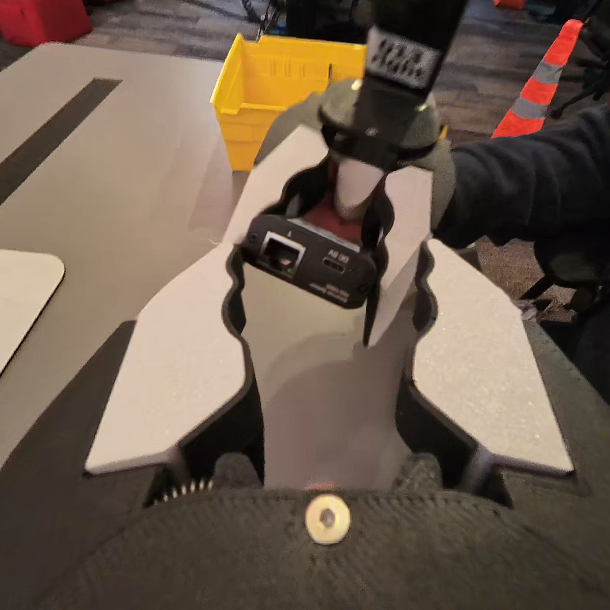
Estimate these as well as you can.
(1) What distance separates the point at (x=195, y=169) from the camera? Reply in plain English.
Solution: About 19 inches from the camera.
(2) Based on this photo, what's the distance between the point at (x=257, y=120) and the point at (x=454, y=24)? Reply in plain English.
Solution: My estimate is 12 inches.
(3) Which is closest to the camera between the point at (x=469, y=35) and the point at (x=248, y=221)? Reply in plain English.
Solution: The point at (x=248, y=221) sits closer.
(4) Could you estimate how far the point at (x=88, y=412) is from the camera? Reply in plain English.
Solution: It's roughly 3 inches from the lens.
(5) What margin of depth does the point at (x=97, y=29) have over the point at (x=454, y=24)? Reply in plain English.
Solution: That's about 85 inches.
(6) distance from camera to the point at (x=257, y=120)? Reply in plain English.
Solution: It's roughly 16 inches from the lens.
